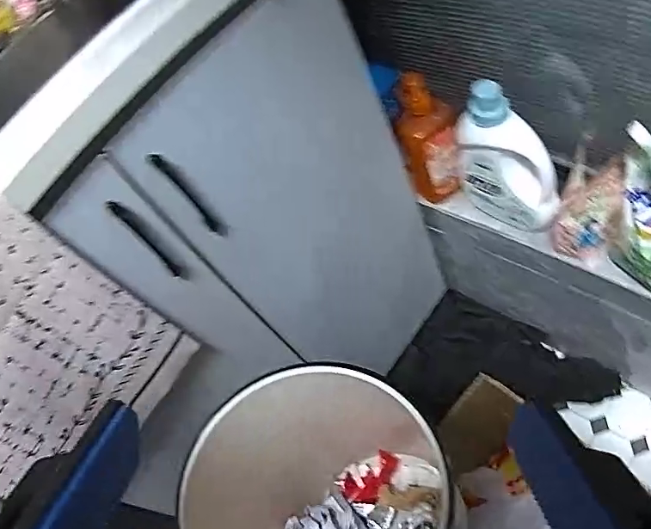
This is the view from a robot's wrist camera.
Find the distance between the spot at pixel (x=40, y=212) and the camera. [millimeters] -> The depth is 423 mm.
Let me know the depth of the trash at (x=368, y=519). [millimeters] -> It's 568 mm away.
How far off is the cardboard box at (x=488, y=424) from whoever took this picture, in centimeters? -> 72.9 cm, roughly.
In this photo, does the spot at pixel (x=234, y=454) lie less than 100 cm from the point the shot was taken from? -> yes
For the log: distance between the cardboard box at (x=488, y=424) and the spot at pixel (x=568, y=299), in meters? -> They're about 0.289 m apart.
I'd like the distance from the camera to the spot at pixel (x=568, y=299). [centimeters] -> Roughly 86.4 cm.
